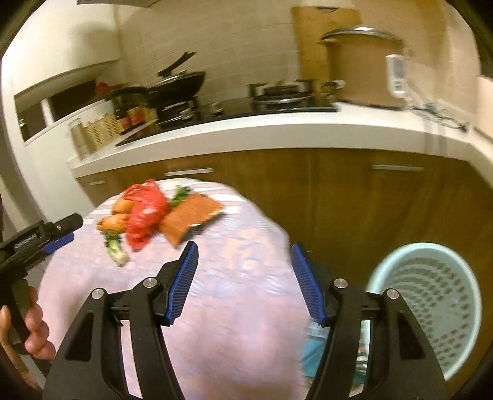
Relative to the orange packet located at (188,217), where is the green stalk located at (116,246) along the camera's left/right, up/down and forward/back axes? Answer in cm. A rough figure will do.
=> left by 14, down by 5, back by 1
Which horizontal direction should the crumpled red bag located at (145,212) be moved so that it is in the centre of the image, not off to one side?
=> right
